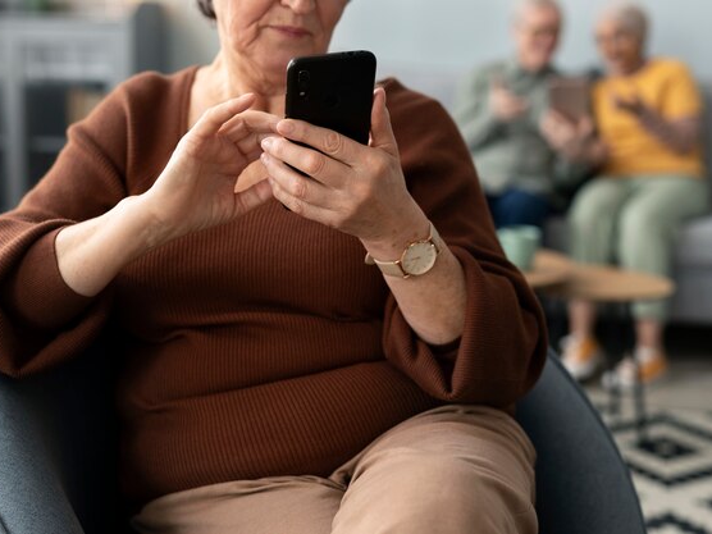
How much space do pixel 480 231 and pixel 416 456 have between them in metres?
0.33

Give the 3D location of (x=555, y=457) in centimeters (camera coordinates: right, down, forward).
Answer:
(23, 22, 131)

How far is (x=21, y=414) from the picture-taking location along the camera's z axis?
110 cm

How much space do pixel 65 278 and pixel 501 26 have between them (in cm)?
349

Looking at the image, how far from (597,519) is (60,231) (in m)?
0.64

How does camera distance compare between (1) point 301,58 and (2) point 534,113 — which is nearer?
(1) point 301,58

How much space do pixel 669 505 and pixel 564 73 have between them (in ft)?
6.21

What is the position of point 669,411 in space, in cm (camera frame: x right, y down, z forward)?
(84, 39, 305)

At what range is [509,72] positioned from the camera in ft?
12.5

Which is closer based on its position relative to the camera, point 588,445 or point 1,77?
point 588,445

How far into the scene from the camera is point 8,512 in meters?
1.01

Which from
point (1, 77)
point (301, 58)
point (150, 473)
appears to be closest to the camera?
point (301, 58)

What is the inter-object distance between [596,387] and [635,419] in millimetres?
318

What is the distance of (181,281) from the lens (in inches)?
47.7

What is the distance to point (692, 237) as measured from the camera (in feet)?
11.4

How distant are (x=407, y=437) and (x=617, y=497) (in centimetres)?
28

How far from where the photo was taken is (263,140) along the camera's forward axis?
3.35ft

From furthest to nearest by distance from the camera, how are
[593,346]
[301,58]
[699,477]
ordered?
1. [593,346]
2. [699,477]
3. [301,58]

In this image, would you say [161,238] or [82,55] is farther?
[82,55]

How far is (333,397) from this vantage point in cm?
117

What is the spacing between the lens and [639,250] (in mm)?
3437

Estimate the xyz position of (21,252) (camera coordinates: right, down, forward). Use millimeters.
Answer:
(-336, -14, 1132)

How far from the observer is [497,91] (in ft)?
12.2
